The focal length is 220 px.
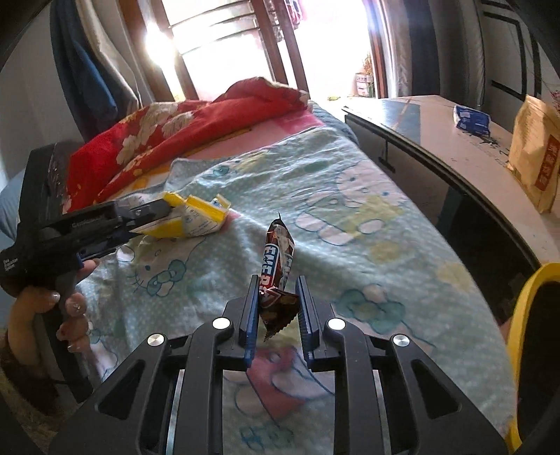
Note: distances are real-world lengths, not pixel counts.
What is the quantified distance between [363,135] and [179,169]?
74.2 centimetres

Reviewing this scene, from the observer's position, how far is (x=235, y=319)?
0.083 metres

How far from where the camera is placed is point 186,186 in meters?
0.243

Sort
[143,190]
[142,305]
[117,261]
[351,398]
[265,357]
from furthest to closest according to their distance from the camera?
[143,190] > [117,261] > [142,305] > [265,357] > [351,398]

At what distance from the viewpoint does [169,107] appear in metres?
0.501

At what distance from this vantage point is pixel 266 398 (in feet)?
0.309

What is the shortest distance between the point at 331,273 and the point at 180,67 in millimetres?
1629

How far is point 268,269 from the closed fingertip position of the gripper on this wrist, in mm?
21

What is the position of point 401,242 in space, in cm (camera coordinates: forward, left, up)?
(14.4, -9.3, -0.9)

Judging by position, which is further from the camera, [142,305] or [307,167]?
[307,167]

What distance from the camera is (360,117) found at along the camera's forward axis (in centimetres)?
70.8

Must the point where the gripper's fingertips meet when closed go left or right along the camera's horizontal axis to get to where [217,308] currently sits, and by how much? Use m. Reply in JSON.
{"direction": "left", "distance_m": 0.046}

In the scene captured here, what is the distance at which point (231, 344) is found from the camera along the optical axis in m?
0.068

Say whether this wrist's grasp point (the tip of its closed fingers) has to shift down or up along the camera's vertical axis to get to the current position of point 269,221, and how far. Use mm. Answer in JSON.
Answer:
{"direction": "up", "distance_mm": 45}

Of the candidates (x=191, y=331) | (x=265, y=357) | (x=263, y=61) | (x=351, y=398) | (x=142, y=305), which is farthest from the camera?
(x=263, y=61)

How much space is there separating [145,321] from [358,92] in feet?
10.219

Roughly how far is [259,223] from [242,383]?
136 millimetres

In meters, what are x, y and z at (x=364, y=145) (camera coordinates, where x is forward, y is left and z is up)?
(0.787, -0.355, 0.347)

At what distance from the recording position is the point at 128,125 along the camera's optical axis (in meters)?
0.469

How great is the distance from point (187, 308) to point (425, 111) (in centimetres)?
102.5

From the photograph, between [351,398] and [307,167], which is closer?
[351,398]

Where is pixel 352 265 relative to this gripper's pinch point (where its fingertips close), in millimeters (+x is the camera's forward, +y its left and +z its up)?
(13, -50, 12)

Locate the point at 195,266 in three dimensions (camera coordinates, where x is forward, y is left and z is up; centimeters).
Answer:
(17.9, 7.4, -3.3)

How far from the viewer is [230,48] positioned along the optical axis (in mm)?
1065

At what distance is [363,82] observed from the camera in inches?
84.02

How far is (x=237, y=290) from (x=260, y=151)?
19.7cm
